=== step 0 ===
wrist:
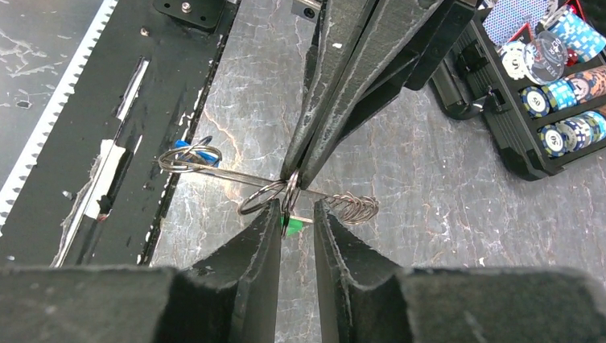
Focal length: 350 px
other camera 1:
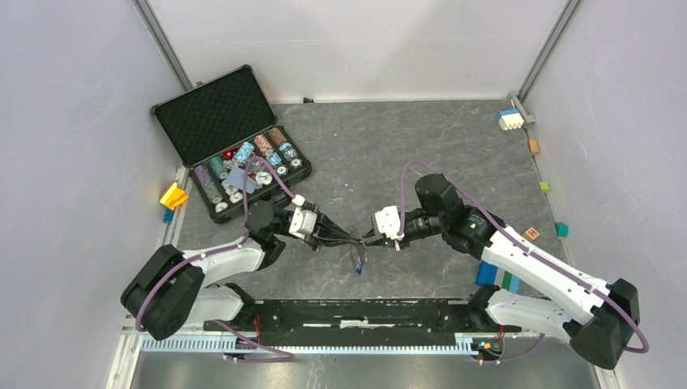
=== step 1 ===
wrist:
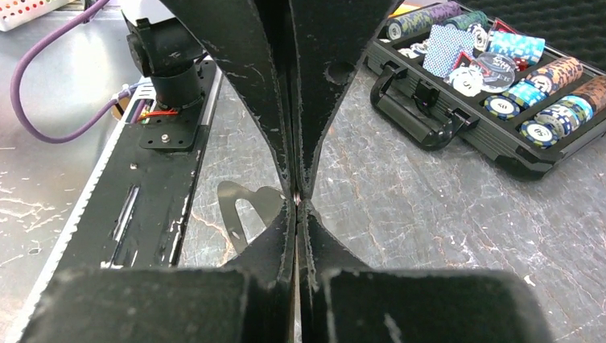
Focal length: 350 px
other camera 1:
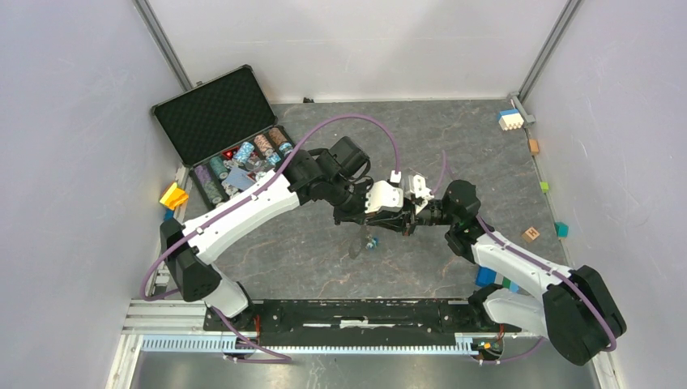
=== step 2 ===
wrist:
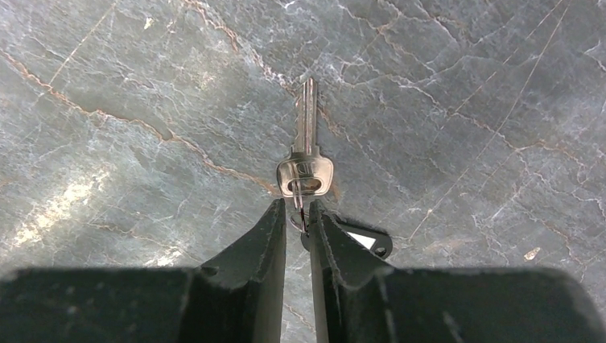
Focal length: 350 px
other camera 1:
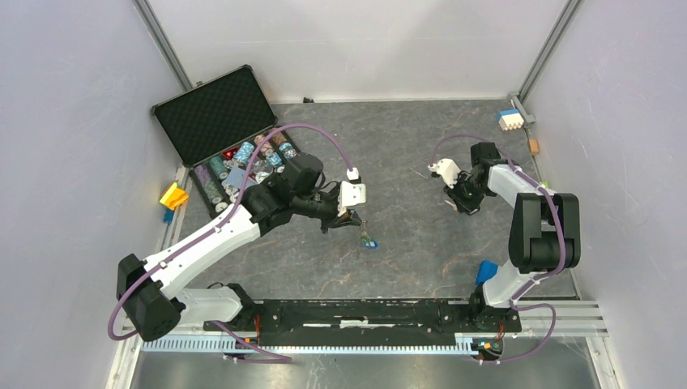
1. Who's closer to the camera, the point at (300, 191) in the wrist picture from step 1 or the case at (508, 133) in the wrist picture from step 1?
The nearer one is the point at (300, 191) in the wrist picture from step 1.
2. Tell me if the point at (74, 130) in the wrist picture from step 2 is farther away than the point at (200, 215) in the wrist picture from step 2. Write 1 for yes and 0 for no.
0
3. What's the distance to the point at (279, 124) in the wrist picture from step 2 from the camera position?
14.0 centimetres from the camera.
